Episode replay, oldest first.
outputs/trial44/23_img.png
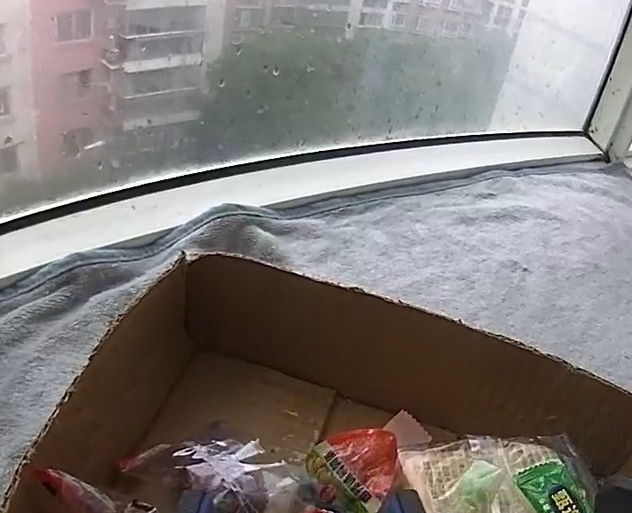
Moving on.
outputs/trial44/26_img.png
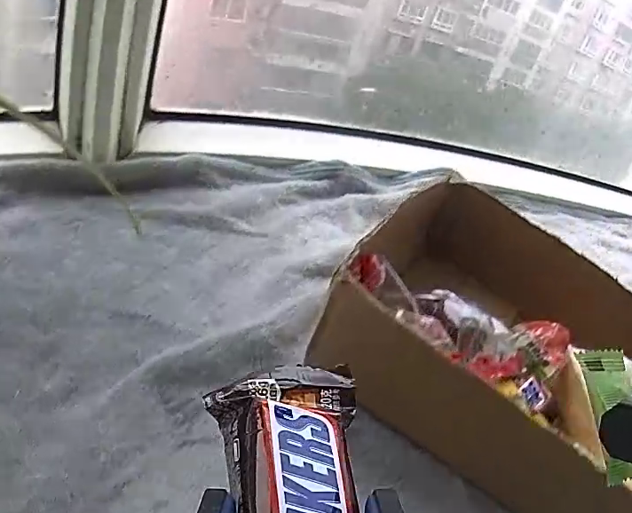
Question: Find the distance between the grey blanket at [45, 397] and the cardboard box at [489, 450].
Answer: The distance from the grey blanket at [45, 397] to the cardboard box at [489, 450] is 0.200m.

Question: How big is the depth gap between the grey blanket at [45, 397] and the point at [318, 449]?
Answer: Subtracting the depth of the point at [318, 449] from that of the grey blanket at [45, 397] gives 0.100m.

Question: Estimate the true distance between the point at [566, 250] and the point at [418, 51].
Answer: The point at [566, 250] and the point at [418, 51] sit about 0.211m from each other.

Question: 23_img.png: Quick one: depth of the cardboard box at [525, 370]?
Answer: The distance from the camera to the cardboard box at [525, 370] is 0.243m.

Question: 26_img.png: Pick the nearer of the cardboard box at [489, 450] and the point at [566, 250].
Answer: Of the cardboard box at [489, 450] and the point at [566, 250], nearest the camera position is the cardboard box at [489, 450].

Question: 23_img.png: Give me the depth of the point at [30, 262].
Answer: Measured from the camera, the point at [30, 262] is 0.305m away.

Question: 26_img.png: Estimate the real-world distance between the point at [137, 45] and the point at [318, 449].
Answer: distance from the point at [137, 45] to the point at [318, 449] is roughly 0.298m

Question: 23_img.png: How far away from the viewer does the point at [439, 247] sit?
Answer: The z-distance from the camera to the point at [439, 247] is 0.414m.

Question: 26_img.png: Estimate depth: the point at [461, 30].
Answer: The camera's distance to the point at [461, 30] comes out to 0.435m.

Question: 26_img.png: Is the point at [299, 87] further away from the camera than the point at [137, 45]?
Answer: Yes.

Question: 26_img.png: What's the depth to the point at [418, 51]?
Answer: Seen from the camera, the point at [418, 51] lies at a depth of 0.438m.

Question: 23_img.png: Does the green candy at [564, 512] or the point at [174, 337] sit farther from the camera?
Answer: Between the point at [174, 337] and the green candy at [564, 512], the one that lies farther from the camera is the point at [174, 337].

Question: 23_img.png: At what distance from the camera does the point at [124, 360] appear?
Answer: In camera coordinates, the point at [124, 360] has a depth of 0.215m.

